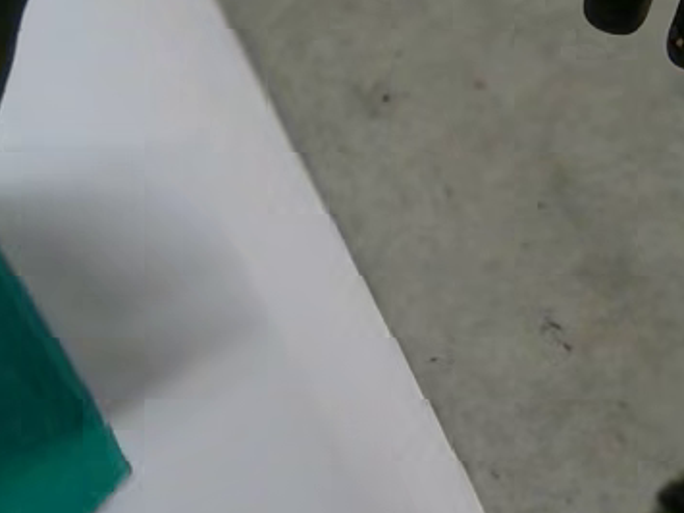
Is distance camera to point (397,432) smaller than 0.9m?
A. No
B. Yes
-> B
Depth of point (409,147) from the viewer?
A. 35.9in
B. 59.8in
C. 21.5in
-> C
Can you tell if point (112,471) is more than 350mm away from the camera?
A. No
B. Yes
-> A
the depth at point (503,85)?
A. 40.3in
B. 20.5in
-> B
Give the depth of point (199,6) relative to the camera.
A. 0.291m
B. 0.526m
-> B
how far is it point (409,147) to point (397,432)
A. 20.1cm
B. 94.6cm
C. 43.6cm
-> A
